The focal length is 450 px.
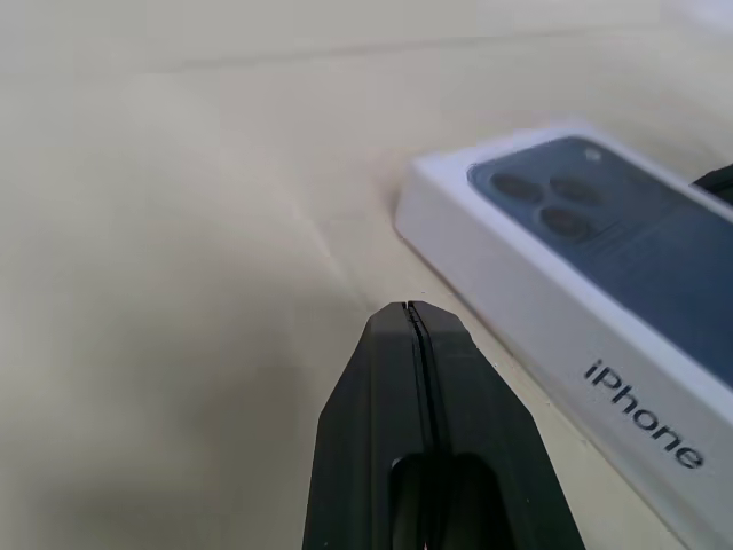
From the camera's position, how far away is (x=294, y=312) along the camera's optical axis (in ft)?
0.390

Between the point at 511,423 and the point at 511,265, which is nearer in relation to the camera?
the point at 511,423

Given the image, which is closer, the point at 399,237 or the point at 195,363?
the point at 195,363

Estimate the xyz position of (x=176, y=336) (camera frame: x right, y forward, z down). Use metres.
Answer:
(-0.046, 0.107, 0.014)

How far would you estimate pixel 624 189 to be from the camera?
5.40 inches

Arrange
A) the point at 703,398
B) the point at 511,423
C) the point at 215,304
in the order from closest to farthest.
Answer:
the point at 511,423 → the point at 703,398 → the point at 215,304

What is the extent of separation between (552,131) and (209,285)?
12.3 centimetres

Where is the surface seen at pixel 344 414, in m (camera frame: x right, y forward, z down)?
(-0.004, 0.065, 0.020)

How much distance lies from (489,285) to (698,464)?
60mm

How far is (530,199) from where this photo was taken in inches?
4.87

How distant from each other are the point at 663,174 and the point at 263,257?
13.4 cm

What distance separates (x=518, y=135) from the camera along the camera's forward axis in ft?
0.478

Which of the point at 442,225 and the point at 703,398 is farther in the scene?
the point at 442,225

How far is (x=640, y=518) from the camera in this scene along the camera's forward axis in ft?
0.356

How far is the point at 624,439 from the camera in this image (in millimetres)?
105

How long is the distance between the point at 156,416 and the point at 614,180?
14.4cm

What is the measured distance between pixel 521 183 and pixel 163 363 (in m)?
0.106

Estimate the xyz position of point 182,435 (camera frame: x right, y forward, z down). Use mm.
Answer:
(-40, 94, 34)

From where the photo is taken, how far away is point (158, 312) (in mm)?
110

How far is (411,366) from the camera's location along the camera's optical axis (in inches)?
2.72

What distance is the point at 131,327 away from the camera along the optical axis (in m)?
0.106

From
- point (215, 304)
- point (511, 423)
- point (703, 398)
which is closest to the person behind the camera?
point (511, 423)
